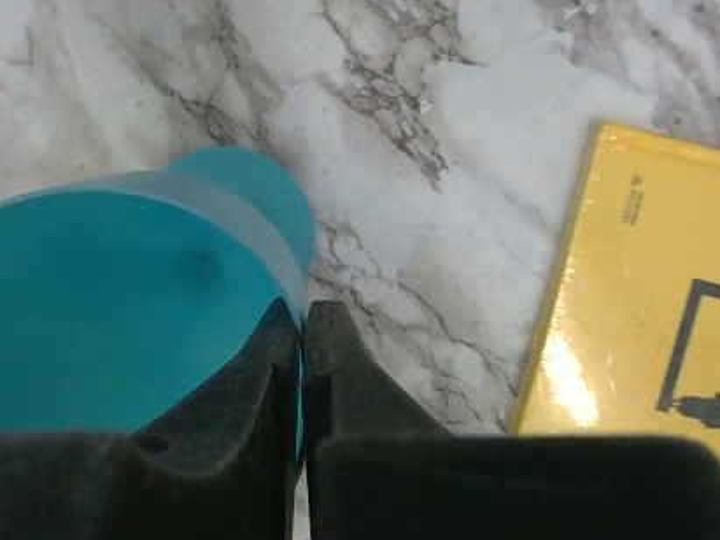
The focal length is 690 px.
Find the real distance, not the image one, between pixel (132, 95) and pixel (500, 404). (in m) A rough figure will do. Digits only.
0.22
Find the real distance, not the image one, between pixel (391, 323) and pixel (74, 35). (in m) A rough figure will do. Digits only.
0.19
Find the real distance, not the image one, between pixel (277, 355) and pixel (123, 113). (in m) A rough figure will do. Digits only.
0.23
